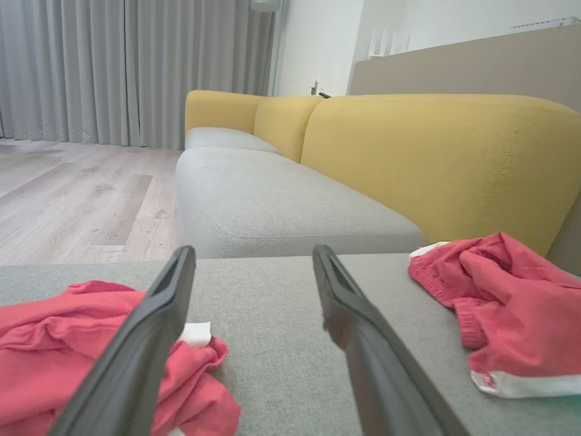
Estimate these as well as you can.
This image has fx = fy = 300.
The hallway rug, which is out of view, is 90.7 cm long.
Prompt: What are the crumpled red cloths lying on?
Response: The crumpled red cloths are lying on a grey fabric surface.

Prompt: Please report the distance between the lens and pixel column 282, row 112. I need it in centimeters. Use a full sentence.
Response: Along the camera's viewing axis, pixel column 282, row 112 is 199 cm out.

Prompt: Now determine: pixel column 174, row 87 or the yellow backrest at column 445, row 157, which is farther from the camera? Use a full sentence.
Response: When pixel column 174, row 87 and the yellow backrest at column 445, row 157 are compared by camera distance, the farther is pixel column 174, row 87.

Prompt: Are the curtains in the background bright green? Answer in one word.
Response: No

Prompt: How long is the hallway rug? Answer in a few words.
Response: 90.7 cm

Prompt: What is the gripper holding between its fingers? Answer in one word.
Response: Nothing

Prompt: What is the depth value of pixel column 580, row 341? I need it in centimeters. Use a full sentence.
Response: Pixel column 580, row 341 is at a depth of 25 cm.

